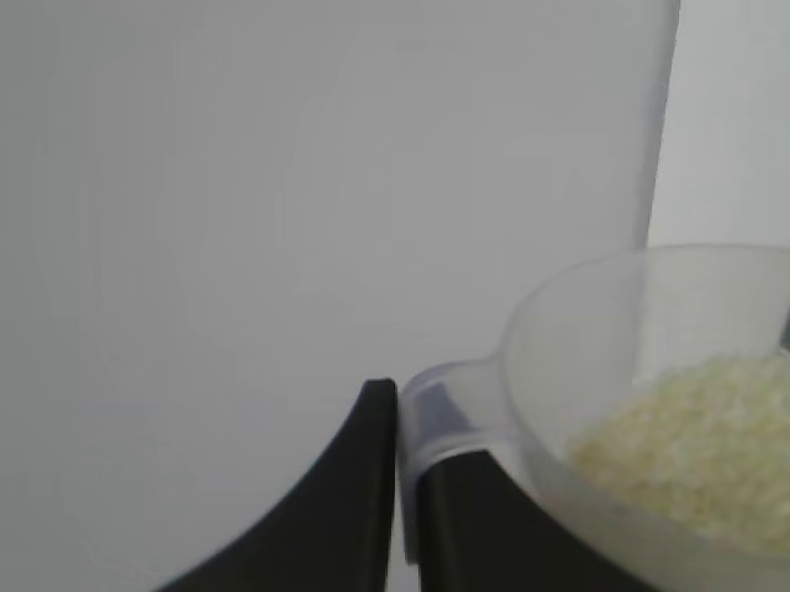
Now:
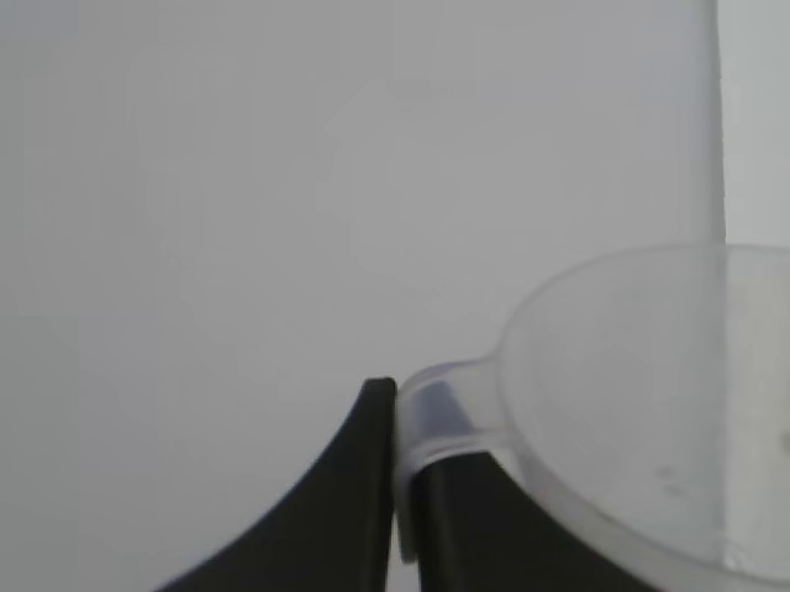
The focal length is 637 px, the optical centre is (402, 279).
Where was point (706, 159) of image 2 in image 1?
[641, 116]
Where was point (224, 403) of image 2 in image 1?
[156, 326]
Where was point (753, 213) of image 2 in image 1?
[676, 172]
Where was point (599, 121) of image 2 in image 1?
[549, 68]
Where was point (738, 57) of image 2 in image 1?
[682, 19]
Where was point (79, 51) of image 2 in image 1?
out of view
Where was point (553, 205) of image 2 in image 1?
[499, 148]
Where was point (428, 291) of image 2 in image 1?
[374, 224]
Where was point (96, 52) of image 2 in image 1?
out of view
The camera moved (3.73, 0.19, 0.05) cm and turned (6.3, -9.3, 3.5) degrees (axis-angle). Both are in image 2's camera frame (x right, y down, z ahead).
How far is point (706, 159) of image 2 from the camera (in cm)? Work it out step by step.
In image 1: (641, 116)
Lens distortion: small
Corrected for the turn = (641, 116) rotated by (-6.3, 9.3, -3.5) degrees = (751, 161)
Shift in x = 751 - 706 = 45 px
Pixels from centre = 751 - 402 = 349 px
Depth = (focal length * move right - pixels from centre * move ahead) / shift = (637 * 3.73 - 349 * 0.05) / 45 = (2376.01 - 17.45) / 45 = 2358.56 / 45 = 52.4 cm
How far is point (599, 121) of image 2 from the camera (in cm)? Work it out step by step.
In image 1: (549, 68)
Lens distortion: small
Corrected for the turn = (549, 68) rotated by (-6.3, 9.3, -3.5) degrees = (645, 123)
Shift in x = 645 - 599 = 46 px
Pixels from centre = 645 - 402 = 243 px
Depth = (focal length * move right - pixels from centre * move ahead) / shift = (637 * 3.73 - 243 * 0.05) / 46 = (2376.01 - 12.15) / 46 = 2363.86 / 46 = 51.4 cm
